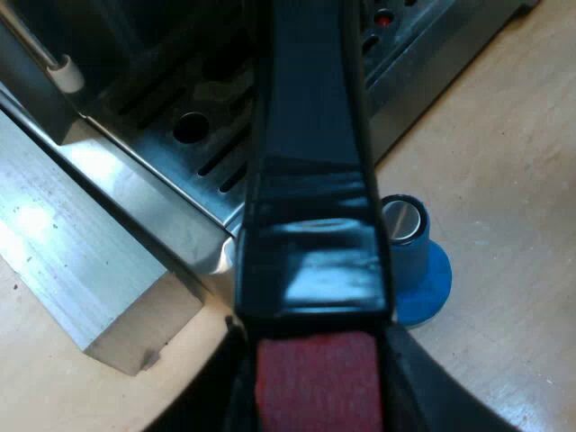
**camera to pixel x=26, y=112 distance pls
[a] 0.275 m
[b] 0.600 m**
[a] 0.275 m

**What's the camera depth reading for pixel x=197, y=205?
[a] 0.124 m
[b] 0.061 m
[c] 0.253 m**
[c] 0.253 m

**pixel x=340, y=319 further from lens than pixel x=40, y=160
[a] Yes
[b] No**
[b] No

